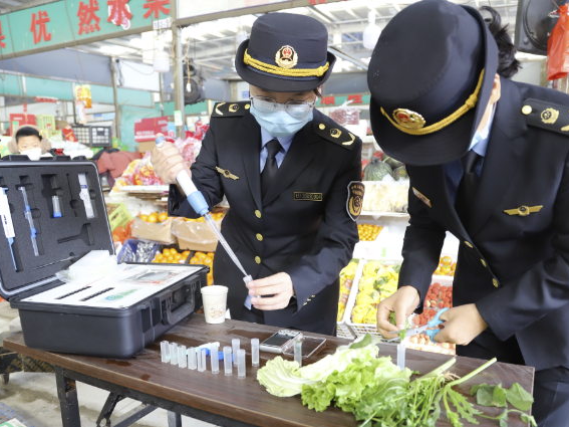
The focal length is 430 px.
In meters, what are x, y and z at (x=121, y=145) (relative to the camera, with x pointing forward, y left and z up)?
(9.03, 3.33, 1.40)

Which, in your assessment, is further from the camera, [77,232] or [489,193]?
[77,232]

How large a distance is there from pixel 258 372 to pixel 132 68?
1128 centimetres

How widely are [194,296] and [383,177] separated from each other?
2.28 metres

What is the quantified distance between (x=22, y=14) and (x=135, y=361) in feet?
22.2

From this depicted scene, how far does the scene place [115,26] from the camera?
5.24 m

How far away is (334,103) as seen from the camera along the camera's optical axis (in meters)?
8.81

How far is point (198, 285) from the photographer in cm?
149

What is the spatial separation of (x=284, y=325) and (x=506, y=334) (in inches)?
29.7

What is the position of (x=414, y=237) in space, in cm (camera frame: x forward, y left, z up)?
(137, -42, -8)

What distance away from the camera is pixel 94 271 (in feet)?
4.65

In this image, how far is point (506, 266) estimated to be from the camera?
1.13 metres

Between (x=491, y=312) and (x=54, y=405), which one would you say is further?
(x=54, y=405)

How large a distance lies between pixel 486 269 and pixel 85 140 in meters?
8.02

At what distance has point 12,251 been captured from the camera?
130cm

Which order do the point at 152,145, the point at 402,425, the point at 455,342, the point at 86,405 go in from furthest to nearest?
the point at 152,145 > the point at 86,405 > the point at 455,342 > the point at 402,425

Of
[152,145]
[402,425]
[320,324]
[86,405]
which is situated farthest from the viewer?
[152,145]

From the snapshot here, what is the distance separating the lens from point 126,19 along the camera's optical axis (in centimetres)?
506

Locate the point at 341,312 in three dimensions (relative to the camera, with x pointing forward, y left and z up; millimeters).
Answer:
(2864, -380, -658)

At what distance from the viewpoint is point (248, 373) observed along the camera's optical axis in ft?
3.58

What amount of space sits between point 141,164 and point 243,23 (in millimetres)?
4446

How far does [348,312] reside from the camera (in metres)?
2.73
